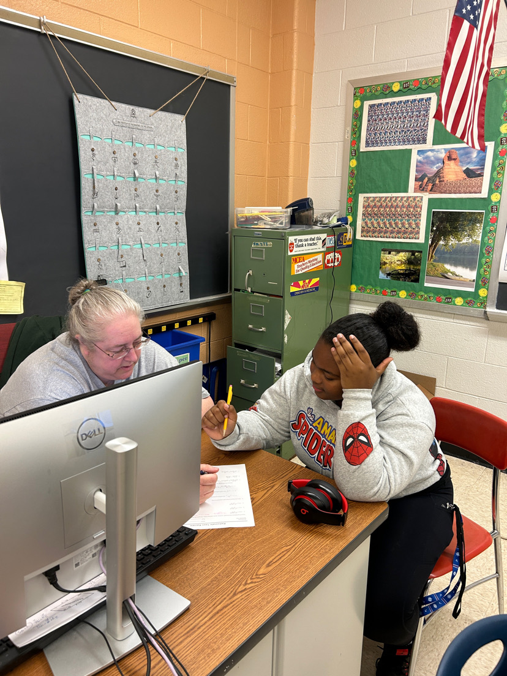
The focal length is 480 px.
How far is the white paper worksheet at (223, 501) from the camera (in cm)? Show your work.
Edges: (183, 524), (254, 524)
Actual size ≈ 17.4 cm
Size in the image = 254 - 183 = 71 px
Distance = focal length * actual size / size in the image = 480 * 17.4 / 71 = 117.6 cm
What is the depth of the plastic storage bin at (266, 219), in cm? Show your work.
Edges: (235, 217), (290, 217)
Actual size ≈ 33.2 cm
Size in the image = 290 - 235 = 55 px
Distance = focal length * actual size / size in the image = 480 * 33.2 / 55 = 289.7 cm
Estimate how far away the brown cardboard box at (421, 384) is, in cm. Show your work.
Edges: (399, 370), (430, 399)
Actual size ≈ 27.9 cm
Size in the image = sqrt((430 - 399)^2 + (399 - 370)^2) = 42 px
Distance = focal length * actual size / size in the image = 480 * 27.9 / 42 = 318.9 cm
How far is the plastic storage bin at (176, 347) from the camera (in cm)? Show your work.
Edges: (150, 337), (199, 351)
Actual size ≈ 30.3 cm
Size in the image = sqrt((199 - 150)^2 + (351 - 337)^2) = 51 px
Distance = focal length * actual size / size in the image = 480 * 30.3 / 51 = 285.2 cm
